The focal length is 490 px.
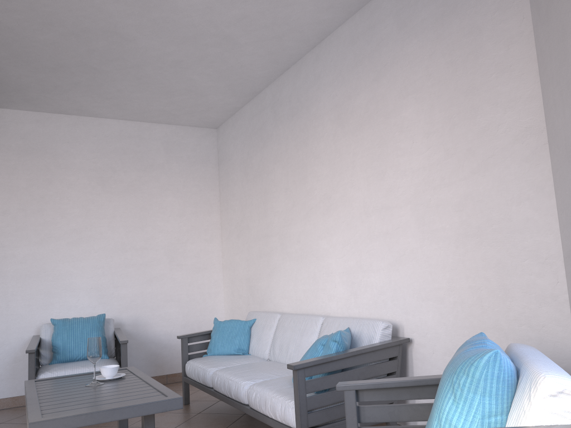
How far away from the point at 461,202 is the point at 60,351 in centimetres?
369

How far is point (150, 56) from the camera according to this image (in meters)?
4.02

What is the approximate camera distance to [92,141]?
5.31 metres

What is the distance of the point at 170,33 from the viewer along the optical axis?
3.66 metres

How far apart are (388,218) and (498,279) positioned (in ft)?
2.92

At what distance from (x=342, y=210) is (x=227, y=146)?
243 centimetres

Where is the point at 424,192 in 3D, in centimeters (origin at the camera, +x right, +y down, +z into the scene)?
(82, -13, 293)

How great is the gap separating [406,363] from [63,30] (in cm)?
327

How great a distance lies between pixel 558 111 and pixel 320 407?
1831 millimetres

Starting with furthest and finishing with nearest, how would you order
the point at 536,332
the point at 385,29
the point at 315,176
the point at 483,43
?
the point at 315,176
the point at 385,29
the point at 483,43
the point at 536,332

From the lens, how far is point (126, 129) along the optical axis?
550 cm

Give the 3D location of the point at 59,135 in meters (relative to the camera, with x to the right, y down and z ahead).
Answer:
(-2.36, -0.82, 5.16)

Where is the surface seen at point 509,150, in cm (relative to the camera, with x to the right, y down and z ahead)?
(110, -31, 242)

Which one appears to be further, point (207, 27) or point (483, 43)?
point (207, 27)

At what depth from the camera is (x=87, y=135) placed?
5.29 meters

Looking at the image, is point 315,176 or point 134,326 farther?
point 134,326

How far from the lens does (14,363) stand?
4.69 m

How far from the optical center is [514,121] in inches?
94.4

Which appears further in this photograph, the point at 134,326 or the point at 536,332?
the point at 134,326

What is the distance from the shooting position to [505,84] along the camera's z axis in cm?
244

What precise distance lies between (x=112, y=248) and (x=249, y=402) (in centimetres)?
280

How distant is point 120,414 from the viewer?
7.88 ft

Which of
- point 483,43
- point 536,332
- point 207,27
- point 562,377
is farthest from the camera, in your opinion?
point 207,27
